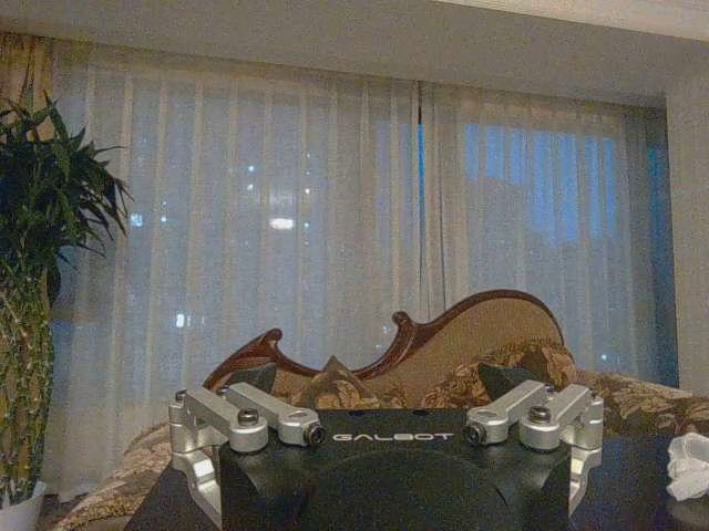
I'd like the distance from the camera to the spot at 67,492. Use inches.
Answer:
87.3 inches or so.
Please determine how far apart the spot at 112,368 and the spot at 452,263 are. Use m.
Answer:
It comes to 2.030 metres.
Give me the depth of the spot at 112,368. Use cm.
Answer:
About 230.8 centimetres.
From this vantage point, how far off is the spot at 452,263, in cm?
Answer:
Its depth is about 273.5 centimetres.
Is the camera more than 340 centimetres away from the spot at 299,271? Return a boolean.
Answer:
False
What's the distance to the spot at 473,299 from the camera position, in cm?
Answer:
205.0 centimetres.
